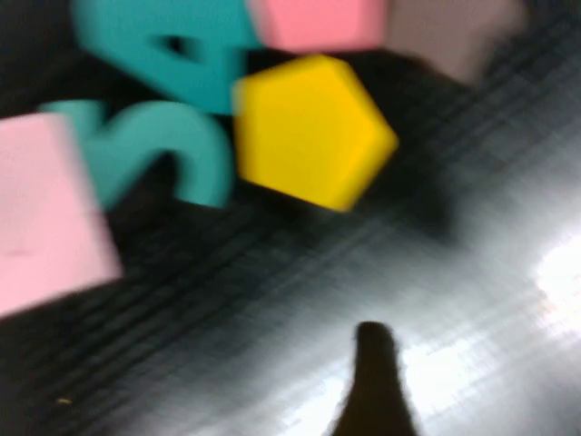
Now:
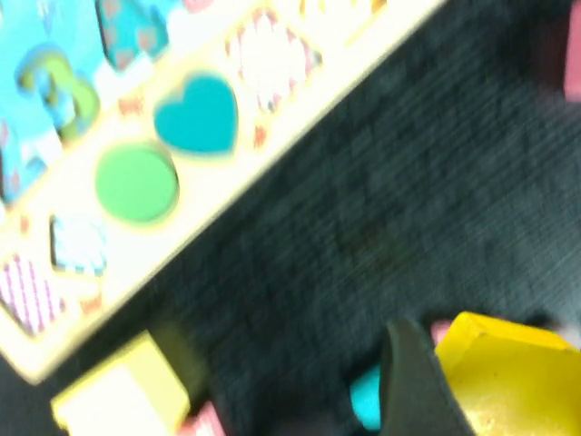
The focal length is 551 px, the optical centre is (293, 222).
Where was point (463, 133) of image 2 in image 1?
out of view
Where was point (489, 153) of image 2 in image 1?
out of view
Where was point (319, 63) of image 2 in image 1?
out of view
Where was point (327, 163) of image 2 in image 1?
out of view
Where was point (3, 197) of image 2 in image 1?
out of view
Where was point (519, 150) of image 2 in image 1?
out of view
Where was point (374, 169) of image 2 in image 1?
out of view
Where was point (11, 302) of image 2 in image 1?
out of view
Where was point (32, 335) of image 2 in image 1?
out of view
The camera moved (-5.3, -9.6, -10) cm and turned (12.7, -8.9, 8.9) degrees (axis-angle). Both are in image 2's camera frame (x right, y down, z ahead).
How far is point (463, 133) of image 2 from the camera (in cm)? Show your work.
Match in image 1: out of view, so can't triangulate
Depth by eye ≈ 24.4 cm
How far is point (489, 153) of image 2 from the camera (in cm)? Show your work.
Match in image 1: out of view, so can't triangulate
Depth by eye ≈ 24.4 cm
